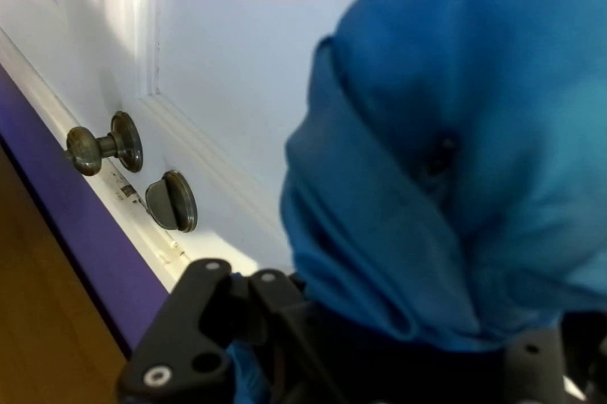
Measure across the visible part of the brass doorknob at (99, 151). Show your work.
True span ≈ 7.2 cm
Edge pixels: (71, 162), (139, 137)
Span in the image = √((139 − 71)² + (162 − 137)²) = 72 px
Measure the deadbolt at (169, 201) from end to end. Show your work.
True span ≈ 5.5 cm
Edge pixels: (161, 179), (182, 231)
Span in the image = √((182 − 161)² + (231 − 179)²) = 56 px
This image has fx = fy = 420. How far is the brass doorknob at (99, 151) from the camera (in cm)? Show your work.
Distance = focal length × true span ÷ span in the image = 420 × 7.2 ÷ 72 = 42.0 cm
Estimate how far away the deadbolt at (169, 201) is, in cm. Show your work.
Distance = focal length × true span ÷ span in the image = 420 × 5.5 ÷ 56 = 41.2 cm
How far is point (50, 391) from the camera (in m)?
0.648
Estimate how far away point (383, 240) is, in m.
0.093
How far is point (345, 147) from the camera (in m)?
0.094
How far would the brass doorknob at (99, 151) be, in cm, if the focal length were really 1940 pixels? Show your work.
Distance = focal length × true span ÷ span in the image = 1940 × 7.2 ÷ 72 = 194.0 cm
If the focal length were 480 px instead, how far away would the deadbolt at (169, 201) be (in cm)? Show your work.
Distance = focal length × true span ÷ span in the image = 480 × 5.5 ÷ 56 = 47.1 cm
